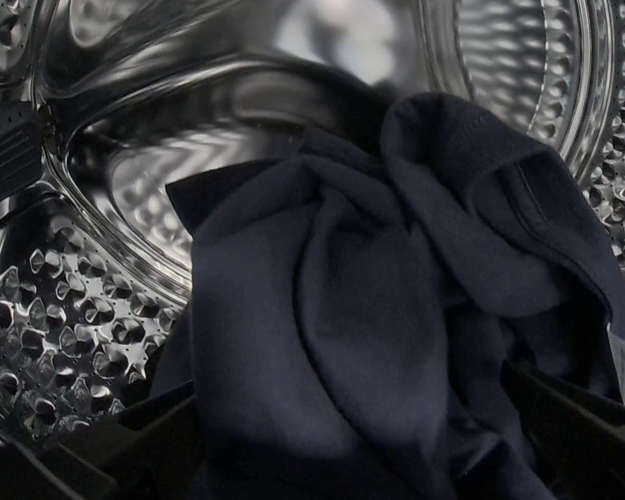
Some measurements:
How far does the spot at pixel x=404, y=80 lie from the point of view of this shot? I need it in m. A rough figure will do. ~0.14 meters
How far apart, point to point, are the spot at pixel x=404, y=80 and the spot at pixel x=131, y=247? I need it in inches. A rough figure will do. ~10 inches
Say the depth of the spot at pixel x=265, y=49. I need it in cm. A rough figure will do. ~13 centimeters
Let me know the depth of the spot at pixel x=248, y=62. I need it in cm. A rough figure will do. ~13 centimeters
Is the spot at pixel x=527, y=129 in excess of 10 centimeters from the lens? Yes
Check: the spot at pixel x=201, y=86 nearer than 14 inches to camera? Yes
